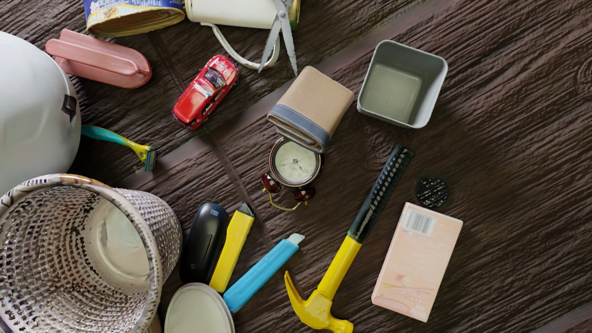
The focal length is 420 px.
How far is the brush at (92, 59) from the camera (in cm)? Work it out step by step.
Opposite edges: (45, 45), (151, 76)
Real size across the view ≈ 16.2 cm
Size in pixels = sqrt((151 - 45)^2 + (76 - 45)^2) = 110 px
Depth = focal length * real size / size in pixels = 420 * 16.2 / 110 = 61.9 cm
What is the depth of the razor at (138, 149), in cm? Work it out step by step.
Opposite edges: (82, 124), (154, 166)
Real size across the view ≈ 12.7 cm
Size in pixels = sqrt((154 - 82)^2 + (166 - 124)^2) = 83 px
Depth = focal length * real size / size in pixels = 420 * 12.7 / 83 = 64.3 cm
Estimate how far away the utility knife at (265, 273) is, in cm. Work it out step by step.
Opposite edges: (227, 306), (299, 234)
Real size across the view ≈ 15.5 cm
Size in pixels = sqrt((299 - 227)^2 + (306 - 234)^2) = 102 px
Depth = focal length * real size / size in pixels = 420 * 15.5 / 102 = 63.8 cm
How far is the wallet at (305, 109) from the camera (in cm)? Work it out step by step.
Opposite edges: (329, 77), (291, 140)
Real size across the view ≈ 10.2 cm
Size in pixels = sqrt((329 - 291)^2 + (140 - 77)^2) = 74 px
Depth = focal length * real size / size in pixels = 420 * 10.2 / 74 = 57.9 cm
